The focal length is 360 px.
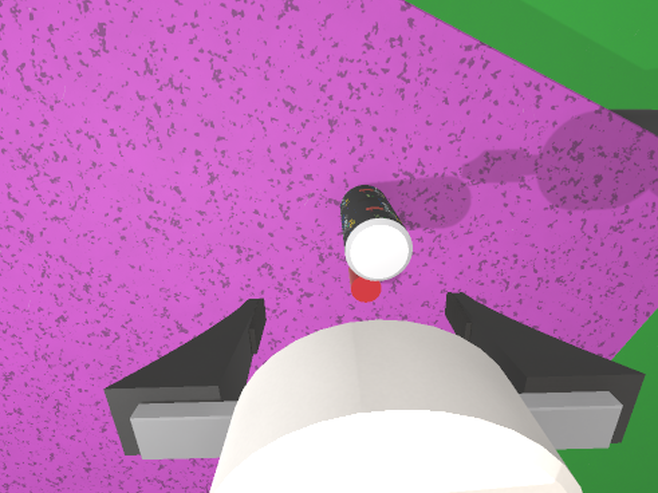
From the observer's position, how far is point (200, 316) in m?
0.46

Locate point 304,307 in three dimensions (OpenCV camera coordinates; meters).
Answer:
(-0.030, 0.076, 0.451)

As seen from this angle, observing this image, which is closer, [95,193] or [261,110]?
[261,110]

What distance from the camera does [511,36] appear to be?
1.06m

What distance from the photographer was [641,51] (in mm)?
1080

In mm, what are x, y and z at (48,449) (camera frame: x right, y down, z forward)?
(-421, 305, 539)

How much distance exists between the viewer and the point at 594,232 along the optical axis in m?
0.42

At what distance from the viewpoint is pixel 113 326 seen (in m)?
0.46

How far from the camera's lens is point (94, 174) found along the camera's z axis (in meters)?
0.39

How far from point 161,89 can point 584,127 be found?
434mm

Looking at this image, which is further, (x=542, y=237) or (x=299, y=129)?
(x=542, y=237)

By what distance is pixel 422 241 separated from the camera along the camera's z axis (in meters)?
0.42

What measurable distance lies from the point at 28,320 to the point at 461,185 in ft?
1.82

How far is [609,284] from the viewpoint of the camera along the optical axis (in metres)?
0.44

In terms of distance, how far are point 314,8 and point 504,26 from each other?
0.98 metres

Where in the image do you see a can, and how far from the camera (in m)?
[373,235], 0.274 m

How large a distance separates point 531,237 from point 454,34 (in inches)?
9.25

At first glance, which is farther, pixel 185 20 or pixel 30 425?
pixel 30 425

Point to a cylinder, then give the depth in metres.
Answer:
(363, 287), 0.385 metres
